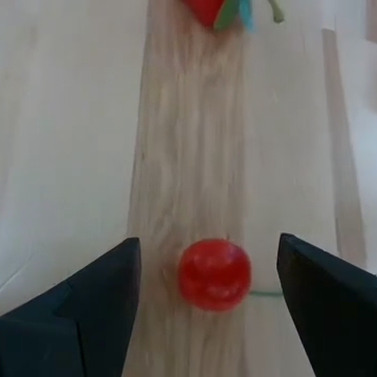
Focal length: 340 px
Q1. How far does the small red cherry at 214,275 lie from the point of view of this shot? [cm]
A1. approximately 11.0 centimeters

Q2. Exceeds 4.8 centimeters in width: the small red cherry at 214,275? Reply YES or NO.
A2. NO

